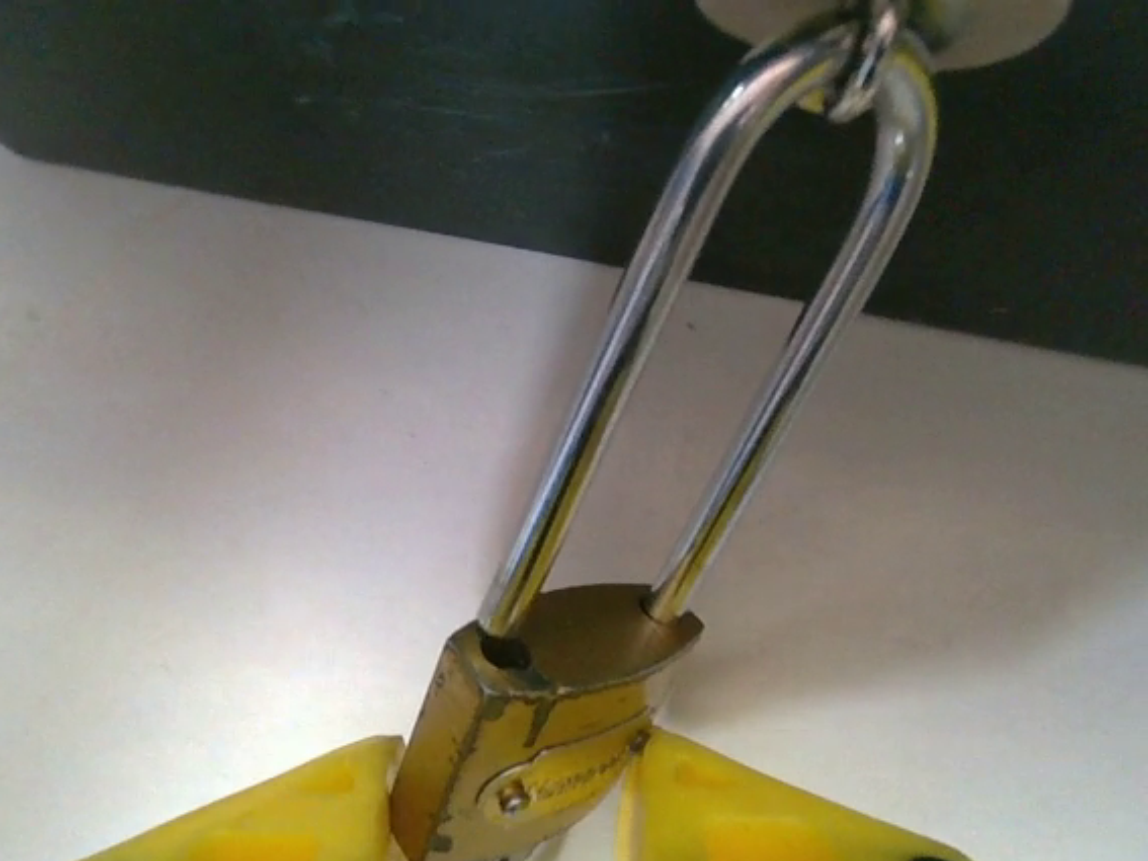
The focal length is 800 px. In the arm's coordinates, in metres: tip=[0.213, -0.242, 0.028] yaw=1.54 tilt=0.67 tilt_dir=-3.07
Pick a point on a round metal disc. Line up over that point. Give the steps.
Round metal disc: at (966, 31)
Spot straight below the gripper: (515, 777)
Gap right in the picture ~ 0.036 m
Gap up in the picture ~ 0.056 m
Picture right, in the arm's axes = (cos(yaw), sin(yaw)) = (cos(1.54), sin(1.54)) = (0.031, 1.000)
Picture up, in the arm's axes = (-sin(yaw), cos(yaw)) = (-1.000, 0.031)
Move = gap right * picture right + gap up * picture up = 0.036 * (0.031, 1.000) + 0.056 * (-1.000, 0.031) = (-0.055, 0.038) m
Target = tip + move = (0.213, -0.242) + (-0.055, 0.038) = (0.158, -0.204) m
Distance to move = sqrt((-0.055)**2 + 0.038**2) = 0.067 m
Lined up before the move (within 0.02 m)? 0.067 >= 0.02, so no
